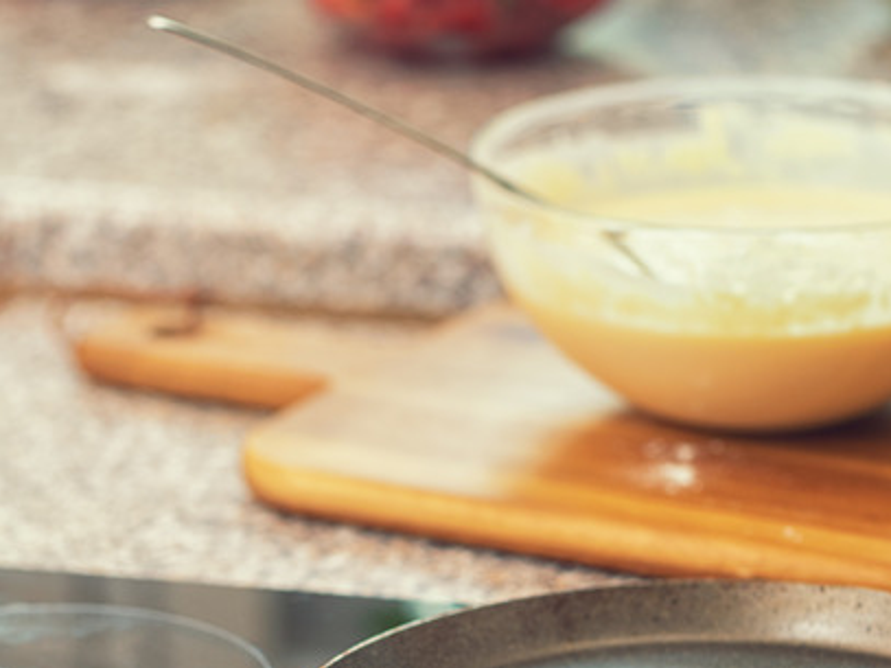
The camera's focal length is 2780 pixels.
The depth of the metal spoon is 97.8 centimeters.
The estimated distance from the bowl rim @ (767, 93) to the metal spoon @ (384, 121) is 22.4 centimeters.
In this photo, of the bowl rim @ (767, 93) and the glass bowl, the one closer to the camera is the glass bowl.
